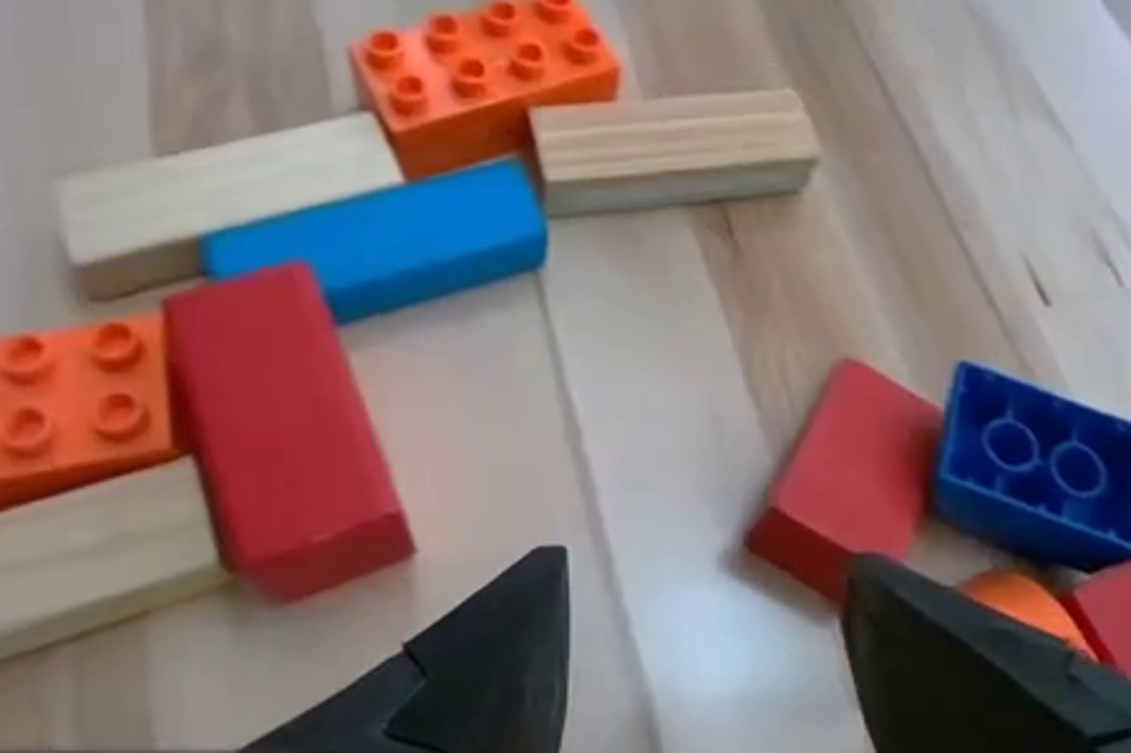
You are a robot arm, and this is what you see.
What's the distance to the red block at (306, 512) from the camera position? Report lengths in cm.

14.8 cm from the camera.

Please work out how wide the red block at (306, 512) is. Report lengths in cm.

3.0 cm wide.

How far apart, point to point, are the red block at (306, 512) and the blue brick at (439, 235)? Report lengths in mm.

77 mm

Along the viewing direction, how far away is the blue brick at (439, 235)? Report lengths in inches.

Looks like 7.6 in.

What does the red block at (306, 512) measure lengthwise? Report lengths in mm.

close to 64 mm

